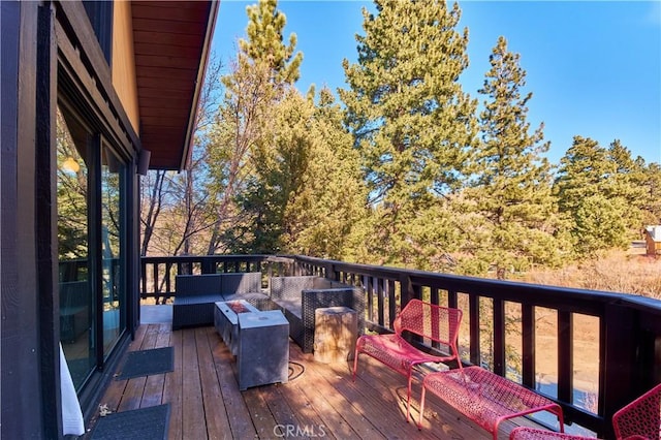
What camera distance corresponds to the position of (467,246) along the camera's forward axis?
12.6 m

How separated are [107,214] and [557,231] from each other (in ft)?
54.1

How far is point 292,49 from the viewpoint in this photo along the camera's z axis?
11.6m

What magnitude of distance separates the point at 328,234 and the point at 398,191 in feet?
11.5

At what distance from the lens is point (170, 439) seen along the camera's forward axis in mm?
1962

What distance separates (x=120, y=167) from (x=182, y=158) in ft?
6.59

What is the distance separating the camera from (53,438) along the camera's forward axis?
49.8 inches

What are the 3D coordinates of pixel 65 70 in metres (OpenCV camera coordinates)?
(-1.26, -0.71, 1.63)

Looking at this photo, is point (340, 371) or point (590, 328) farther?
point (590, 328)

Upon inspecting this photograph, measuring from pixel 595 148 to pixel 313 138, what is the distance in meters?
15.7

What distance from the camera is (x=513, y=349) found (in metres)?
10.1

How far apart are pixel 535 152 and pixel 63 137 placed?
613 inches

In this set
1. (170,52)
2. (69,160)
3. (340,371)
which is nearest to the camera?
(69,160)

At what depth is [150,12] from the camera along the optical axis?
330 cm

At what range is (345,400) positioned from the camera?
2.46 m

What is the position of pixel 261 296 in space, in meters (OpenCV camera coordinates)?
(-0.92, 1.03, 4.58)

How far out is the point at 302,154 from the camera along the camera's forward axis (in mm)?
9625

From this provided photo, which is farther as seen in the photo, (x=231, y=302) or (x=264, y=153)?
(x=264, y=153)

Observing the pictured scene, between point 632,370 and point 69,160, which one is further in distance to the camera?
point 69,160

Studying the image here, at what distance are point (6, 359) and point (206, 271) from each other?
199 inches

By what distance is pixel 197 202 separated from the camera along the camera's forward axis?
11.3 meters

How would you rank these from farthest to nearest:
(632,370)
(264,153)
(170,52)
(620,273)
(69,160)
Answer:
(620,273), (264,153), (170,52), (69,160), (632,370)

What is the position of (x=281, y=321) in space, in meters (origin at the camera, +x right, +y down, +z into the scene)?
(-0.40, 0.83, 2.81)
